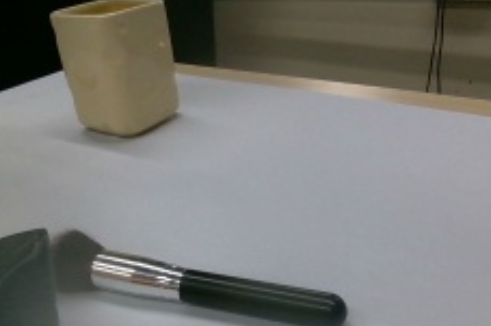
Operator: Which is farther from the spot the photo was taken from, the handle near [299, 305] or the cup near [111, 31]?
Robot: the cup
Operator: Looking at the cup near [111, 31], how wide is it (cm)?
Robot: 10 centimeters
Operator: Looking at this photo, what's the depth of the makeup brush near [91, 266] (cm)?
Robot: 25 centimeters
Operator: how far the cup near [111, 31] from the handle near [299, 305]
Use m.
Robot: 0.28 meters
